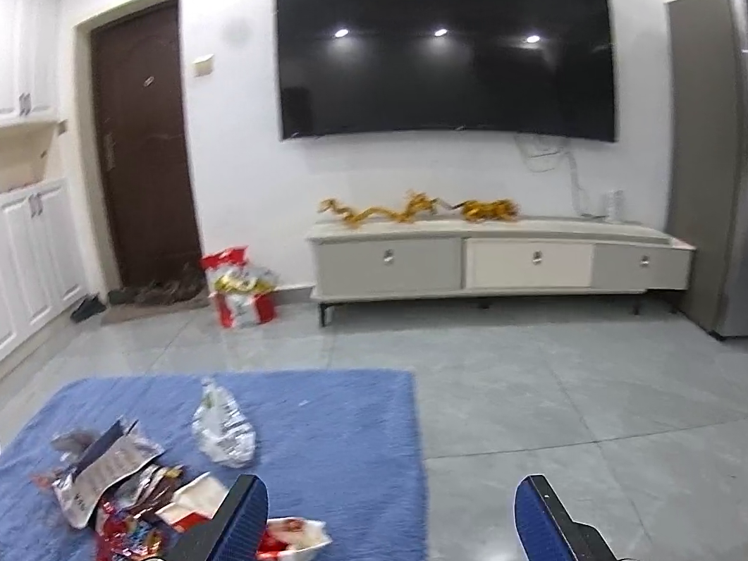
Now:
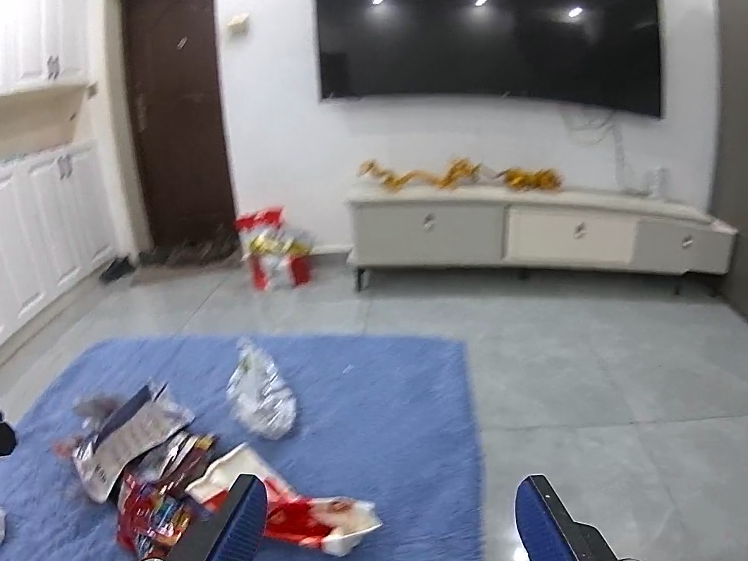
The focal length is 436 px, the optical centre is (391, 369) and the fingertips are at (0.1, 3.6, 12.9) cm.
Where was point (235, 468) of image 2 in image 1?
[202, 492]
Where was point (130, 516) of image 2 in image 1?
[108, 539]
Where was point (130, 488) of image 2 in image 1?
[107, 513]
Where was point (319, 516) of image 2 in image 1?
[276, 535]
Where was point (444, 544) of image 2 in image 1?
[391, 557]
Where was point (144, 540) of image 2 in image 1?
[121, 560]
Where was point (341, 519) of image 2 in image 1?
[296, 537]
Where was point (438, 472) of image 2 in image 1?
[385, 493]
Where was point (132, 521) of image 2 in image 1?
[110, 543]
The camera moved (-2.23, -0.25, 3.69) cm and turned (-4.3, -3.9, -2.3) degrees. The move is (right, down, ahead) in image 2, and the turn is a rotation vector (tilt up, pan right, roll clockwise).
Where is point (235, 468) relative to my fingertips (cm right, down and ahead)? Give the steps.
In image 1: (202, 492)
Lens distortion: too large to triangulate
Depth ≈ 32.3 cm
Right of the camera ≈ -12.3 cm
Down from the camera ≈ 7.8 cm
Offset = (right, down, depth) − fingertips = (-12.3, 7.8, 32.3) − (0.1, 3.6, 12.9) = (-12.4, 4.2, 19.4) cm
If I closed now, would that point be between the fingertips? no
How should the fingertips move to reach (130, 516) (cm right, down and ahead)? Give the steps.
In image 1: (108, 539)
Lens distortion: too large to triangulate
Depth ≈ 26.7 cm
Right of the camera ≈ -19.4 cm
Down from the camera ≈ 10.9 cm
Offset = (right, down, depth) − fingertips = (-19.4, 10.9, 26.7) − (0.1, 3.6, 12.9) = (-19.5, 7.3, 13.8) cm
If I closed now, would that point be between the fingertips? no
